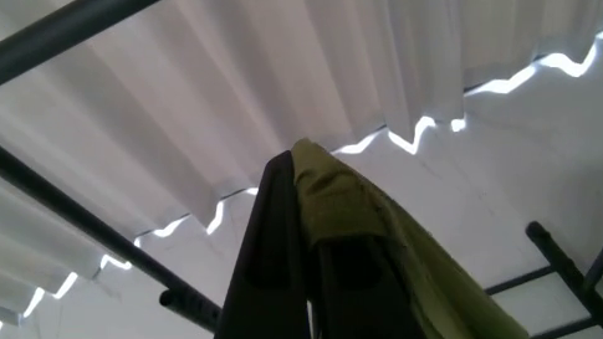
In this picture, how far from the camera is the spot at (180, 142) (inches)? 52.2 inches
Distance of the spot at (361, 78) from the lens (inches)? 51.9 inches
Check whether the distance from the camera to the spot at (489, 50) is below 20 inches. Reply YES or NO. NO
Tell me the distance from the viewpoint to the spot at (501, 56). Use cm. 140.3 centimetres
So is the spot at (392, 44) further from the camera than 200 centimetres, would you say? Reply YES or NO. NO
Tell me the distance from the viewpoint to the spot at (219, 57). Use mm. 1100 millimetres
